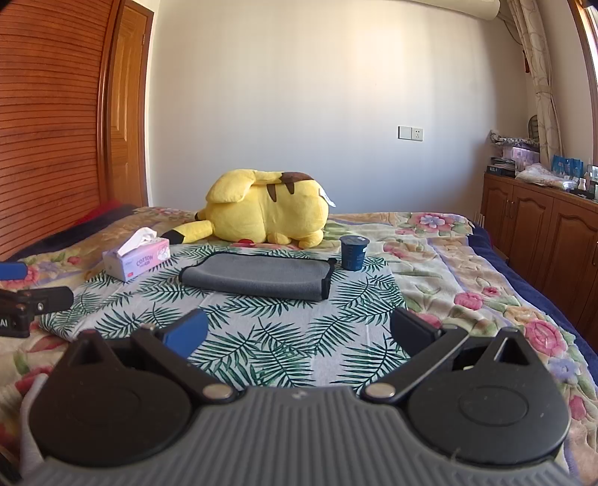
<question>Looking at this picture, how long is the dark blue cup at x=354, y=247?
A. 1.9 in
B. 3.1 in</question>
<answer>B</answer>
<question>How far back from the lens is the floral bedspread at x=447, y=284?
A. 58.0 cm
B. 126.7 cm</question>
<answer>A</answer>
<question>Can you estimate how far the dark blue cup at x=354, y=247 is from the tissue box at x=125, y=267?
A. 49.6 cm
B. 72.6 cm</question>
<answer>A</answer>
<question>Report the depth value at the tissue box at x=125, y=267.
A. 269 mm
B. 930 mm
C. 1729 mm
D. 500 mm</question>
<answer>D</answer>
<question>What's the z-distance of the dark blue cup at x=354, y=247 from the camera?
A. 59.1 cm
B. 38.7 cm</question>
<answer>A</answer>
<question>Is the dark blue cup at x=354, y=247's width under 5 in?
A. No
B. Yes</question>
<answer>B</answer>
